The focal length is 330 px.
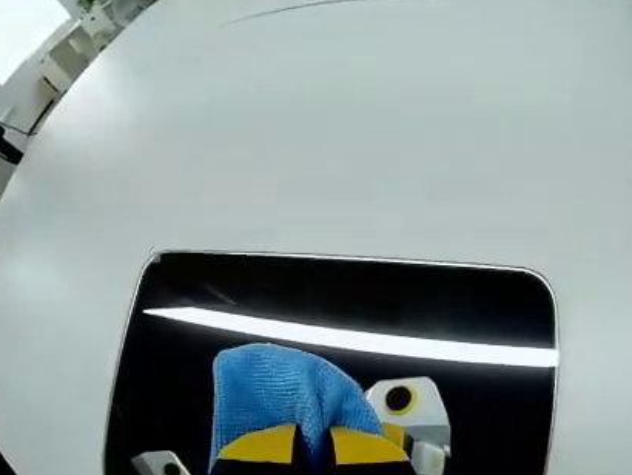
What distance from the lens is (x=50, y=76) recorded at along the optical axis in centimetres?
286.6

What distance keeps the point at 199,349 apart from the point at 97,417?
95mm

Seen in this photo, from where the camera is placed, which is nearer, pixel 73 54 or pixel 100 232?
pixel 100 232

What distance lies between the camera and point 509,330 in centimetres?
11.9

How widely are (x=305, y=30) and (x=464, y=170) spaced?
24.0cm

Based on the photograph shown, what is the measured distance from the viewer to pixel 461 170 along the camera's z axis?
17.0 cm

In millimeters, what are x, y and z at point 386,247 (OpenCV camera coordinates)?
(34, 4, 156)

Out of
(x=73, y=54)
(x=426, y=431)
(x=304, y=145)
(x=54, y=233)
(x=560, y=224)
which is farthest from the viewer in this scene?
(x=73, y=54)

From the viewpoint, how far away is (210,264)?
0.568 feet

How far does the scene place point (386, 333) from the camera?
0.133 m

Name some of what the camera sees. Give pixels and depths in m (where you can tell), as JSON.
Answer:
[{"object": "rectangular mirror", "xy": [247, 286]}, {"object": "white oval table", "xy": [401, 93], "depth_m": 0.212}, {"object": "blue cleaning cloth", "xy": [275, 389], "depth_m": 0.105}]

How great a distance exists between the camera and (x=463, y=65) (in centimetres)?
21.9

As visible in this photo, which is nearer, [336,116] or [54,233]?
[336,116]

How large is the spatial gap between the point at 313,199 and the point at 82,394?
20.0 centimetres

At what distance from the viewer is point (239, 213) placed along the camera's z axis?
7.45 inches

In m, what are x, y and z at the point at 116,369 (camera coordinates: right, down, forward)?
(-0.122, 0.077, 0.158)

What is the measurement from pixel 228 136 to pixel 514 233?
19.9 cm

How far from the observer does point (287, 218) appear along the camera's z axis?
0.179 meters
